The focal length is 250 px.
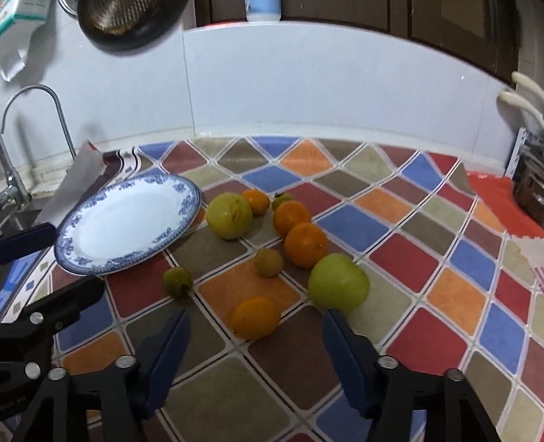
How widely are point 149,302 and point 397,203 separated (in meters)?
0.342

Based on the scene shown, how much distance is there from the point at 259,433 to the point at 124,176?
467 millimetres

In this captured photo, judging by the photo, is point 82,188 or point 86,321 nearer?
point 86,321

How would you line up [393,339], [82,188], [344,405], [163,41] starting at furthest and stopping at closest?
[82,188] > [163,41] > [393,339] > [344,405]

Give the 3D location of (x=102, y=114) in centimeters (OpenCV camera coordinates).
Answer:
(-34.4, -23.1, 40.3)

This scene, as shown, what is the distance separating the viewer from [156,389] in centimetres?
6.2

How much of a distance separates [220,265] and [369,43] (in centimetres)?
41.8

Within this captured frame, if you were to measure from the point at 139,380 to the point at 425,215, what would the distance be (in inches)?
14.75

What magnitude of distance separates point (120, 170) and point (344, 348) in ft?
1.683

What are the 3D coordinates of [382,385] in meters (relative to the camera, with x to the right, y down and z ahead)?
(0.037, 0.051, 0.062)

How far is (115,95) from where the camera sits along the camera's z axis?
0.382 m

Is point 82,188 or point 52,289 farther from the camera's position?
point 82,188

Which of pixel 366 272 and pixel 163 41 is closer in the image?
pixel 366 272

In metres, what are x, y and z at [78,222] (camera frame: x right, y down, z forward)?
(-0.286, -0.004, 0.295)

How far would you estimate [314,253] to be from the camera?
0.223 metres

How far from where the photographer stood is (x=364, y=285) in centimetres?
18.0

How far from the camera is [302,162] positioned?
421mm

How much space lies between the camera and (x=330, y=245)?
26.8 centimetres

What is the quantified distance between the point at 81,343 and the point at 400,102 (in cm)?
57.5

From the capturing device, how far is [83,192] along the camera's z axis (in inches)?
14.98

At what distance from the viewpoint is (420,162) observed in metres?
0.407

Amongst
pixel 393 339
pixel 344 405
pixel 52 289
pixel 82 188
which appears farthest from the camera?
pixel 82 188

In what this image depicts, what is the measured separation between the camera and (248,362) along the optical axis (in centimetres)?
16.6
